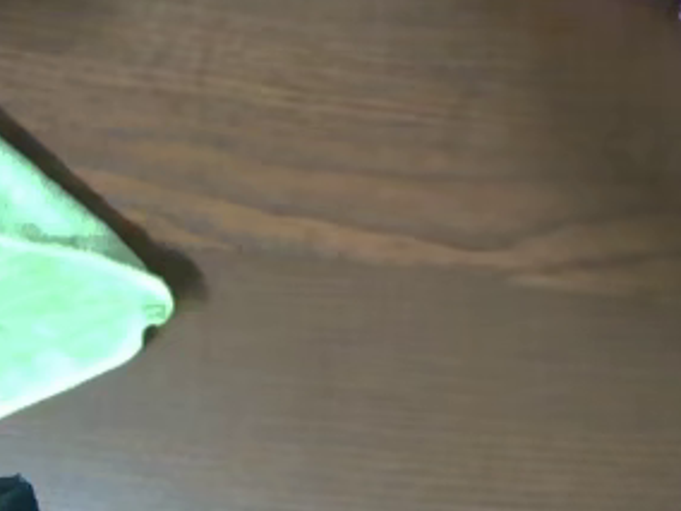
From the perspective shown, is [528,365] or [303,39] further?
[303,39]

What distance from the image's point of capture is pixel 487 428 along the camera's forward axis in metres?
0.374

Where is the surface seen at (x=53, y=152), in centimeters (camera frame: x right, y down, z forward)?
(-14.1, -5.1, 39.8)

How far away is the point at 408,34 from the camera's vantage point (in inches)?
16.45

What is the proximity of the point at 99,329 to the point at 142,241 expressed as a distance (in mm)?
47

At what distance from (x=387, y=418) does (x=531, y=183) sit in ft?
0.467

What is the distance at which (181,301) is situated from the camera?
38.4cm

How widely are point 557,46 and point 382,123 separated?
0.109 m

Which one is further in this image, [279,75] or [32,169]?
[279,75]

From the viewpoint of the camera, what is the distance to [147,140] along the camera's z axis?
1.314 feet

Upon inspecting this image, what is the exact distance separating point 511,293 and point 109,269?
0.641 feet

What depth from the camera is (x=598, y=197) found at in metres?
0.401

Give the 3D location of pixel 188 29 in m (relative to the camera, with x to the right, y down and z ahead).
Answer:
(-0.079, -0.118, 0.415)

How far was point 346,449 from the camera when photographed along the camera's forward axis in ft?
1.215

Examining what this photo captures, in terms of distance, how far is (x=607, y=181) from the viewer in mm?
403

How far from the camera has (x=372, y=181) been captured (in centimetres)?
40.0

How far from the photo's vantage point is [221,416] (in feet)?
1.221

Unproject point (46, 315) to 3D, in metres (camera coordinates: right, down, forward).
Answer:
(-0.137, 0.028, 0.377)

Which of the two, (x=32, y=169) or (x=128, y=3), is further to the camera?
(x=128, y=3)

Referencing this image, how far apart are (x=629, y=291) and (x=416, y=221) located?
11.6cm

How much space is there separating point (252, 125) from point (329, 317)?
10.6cm
